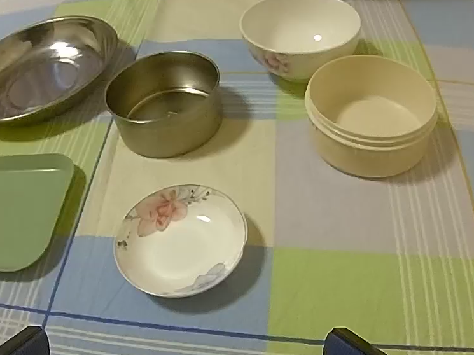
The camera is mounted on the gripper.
[request] Width of the small floral saucer please. Use m.
[reply] 0.10 m
[request] Work out how far the white floral bowl at x=294, y=33 is from the camera's viewpoint. Use m.
[reply] 0.48 m
[request] Between the small floral saucer and the steel bowl at x=44, y=67, which is nearer the lens?
[reply] The small floral saucer
